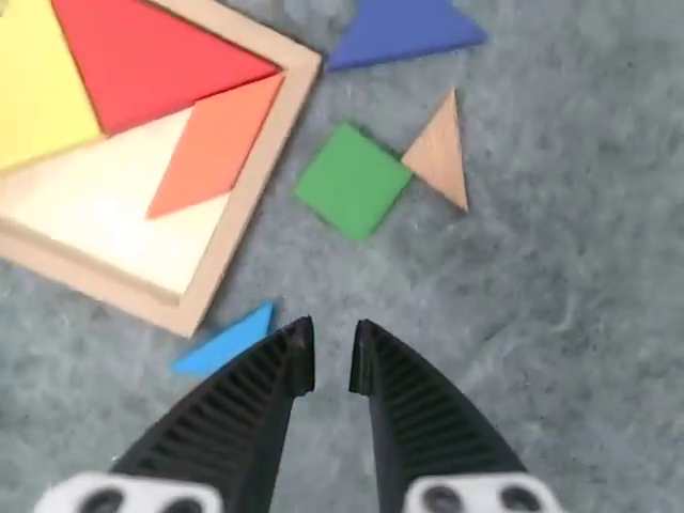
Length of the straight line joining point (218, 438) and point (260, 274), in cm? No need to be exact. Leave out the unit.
12
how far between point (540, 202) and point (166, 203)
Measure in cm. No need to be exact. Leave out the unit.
15
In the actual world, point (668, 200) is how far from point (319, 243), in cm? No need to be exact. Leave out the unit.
15
